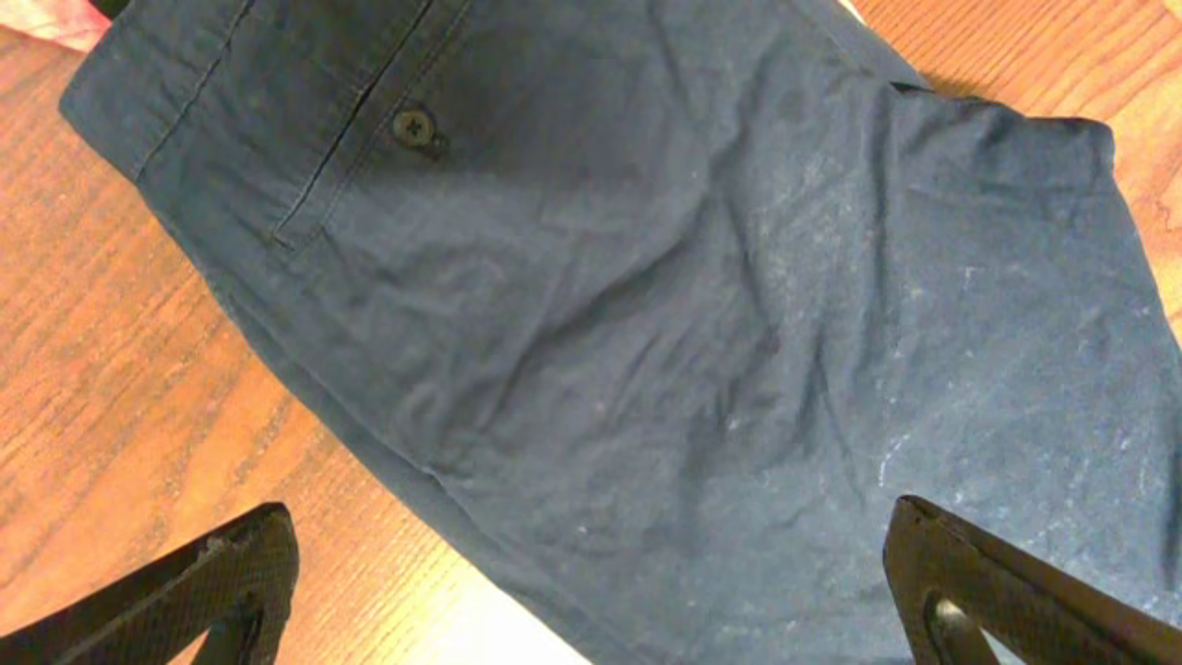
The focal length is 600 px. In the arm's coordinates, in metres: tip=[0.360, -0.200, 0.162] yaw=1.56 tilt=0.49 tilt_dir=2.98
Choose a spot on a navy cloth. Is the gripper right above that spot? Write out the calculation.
Navy cloth: at (687, 292)
Spot straight below the gripper: (556, 435)
Error right in the picture ≈ 0.053 m
Error up in the picture ≈ 0.059 m
Picture right, in the arm's axes = (cos(yaw), sin(yaw)) = (cos(1.56), sin(1.56)) = (0.011, 1.000)
Picture up, in the arm's axes = (-sin(yaw), cos(yaw)) = (-1.000, 0.011)
Move = error right * picture right + error up * picture up = 0.053 * (0.011, 1.000) + 0.059 * (-1.000, 0.011) = (-0.058, 0.054) m
Target = tip + move = (0.360, -0.200) + (-0.058, 0.054) = (0.302, -0.146) m
Length of the move = sqrt((-0.058)^2 + 0.054^2) = 0.079 m
Lined up (within 0.02 m)? 0.079 >= 0.02, so no
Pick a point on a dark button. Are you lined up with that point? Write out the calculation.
Dark button: at (412, 120)
Spot straight below the gripper: (556, 435)
Error right in the picture ≈ -0.058 m
Error up in the picture ≈ 0.125 m
Picture right, in the arm's axes = (cos(yaw), sin(yaw)) = (cos(1.56), sin(1.56)) = (0.011, 1.000)
Picture up, in the arm's axes = (-sin(yaw), cos(yaw)) = (-1.000, 0.011)
Move = error right * picture right + error up * picture up = -0.058 * (0.011, 1.000) + 0.125 * (-1.000, 0.011) = (-0.126, -0.057) m
Target = tip + move = (0.360, -0.200) + (-0.126, -0.057) = (0.234, -0.257) m
Length of the move = sqrt((-0.126)^2 + (-0.057)^2) = 0.138 m
Lined up (within 0.02 m)? 0.138 >= 0.02, so no
